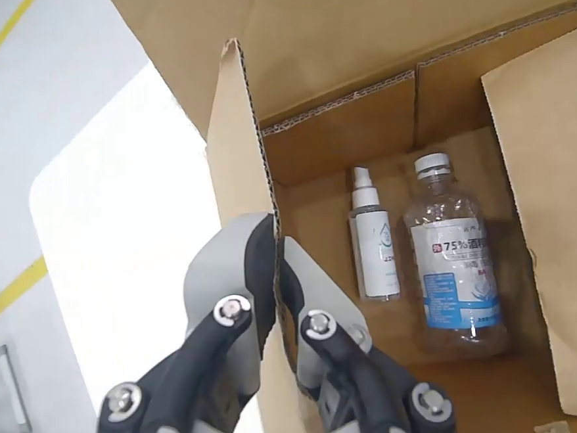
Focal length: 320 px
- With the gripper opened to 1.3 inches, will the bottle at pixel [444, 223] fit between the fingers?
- Nope
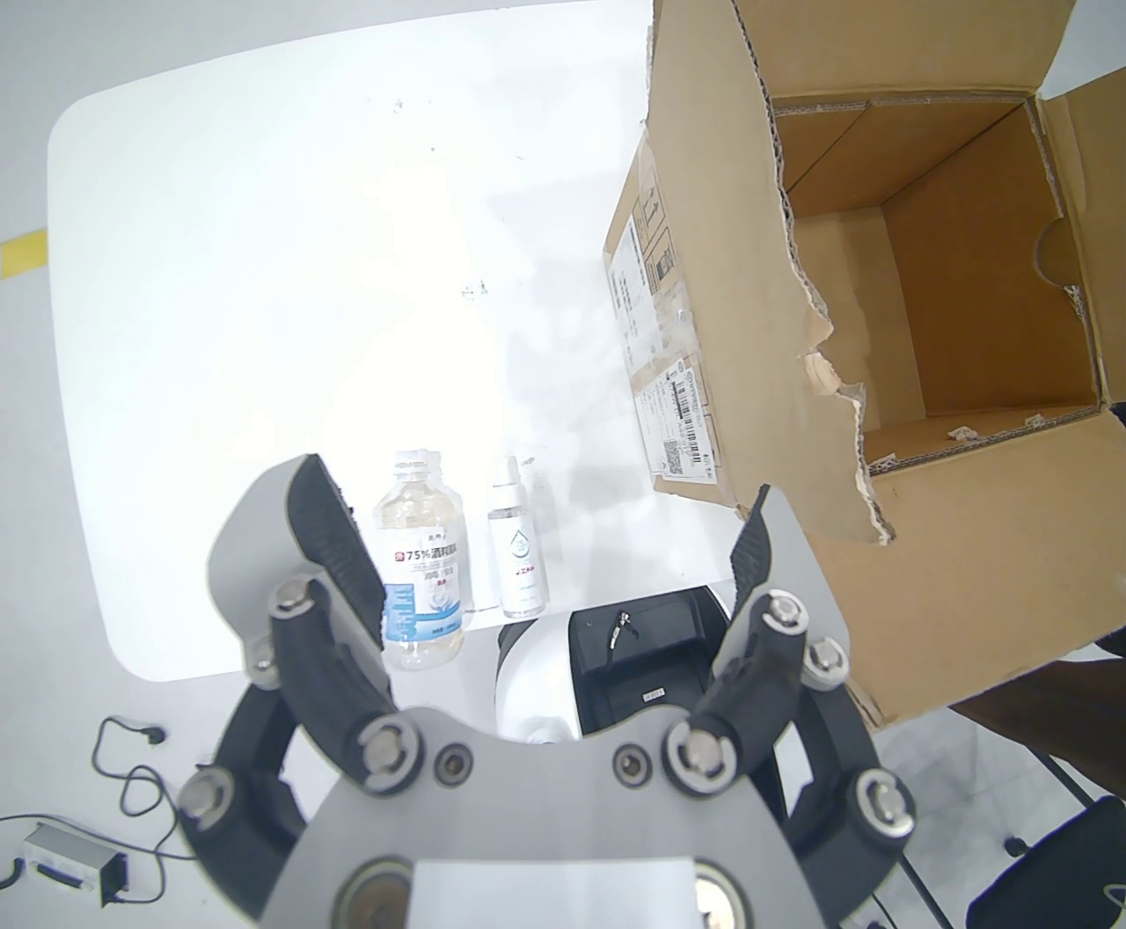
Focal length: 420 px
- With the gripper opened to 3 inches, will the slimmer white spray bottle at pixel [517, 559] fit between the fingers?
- Yep
